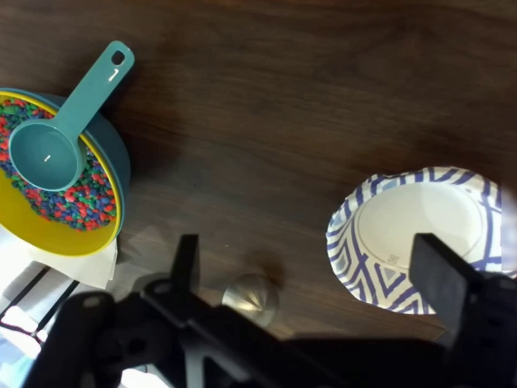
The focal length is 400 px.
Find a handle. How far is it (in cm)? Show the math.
Position in the image: (104, 76)
Edges: (62, 132), (127, 46)
Size in the image = sqrt((127 - 62)**2 + (132 - 46)**2) = 108 px
True size ~ 8.4 cm
Distance = focal length * true size / size in the image = 400 * 8.4 / 108 = 31.1 cm
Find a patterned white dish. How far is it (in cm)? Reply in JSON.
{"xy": [439, 201], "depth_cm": 32.6}
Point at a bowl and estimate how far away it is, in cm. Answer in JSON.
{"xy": [51, 236], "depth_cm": 42.0}
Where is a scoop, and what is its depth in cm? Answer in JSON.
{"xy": [47, 150], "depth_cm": 33.3}
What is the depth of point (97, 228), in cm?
40.8
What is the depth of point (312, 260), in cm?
40.9
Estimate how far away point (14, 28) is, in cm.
36.8
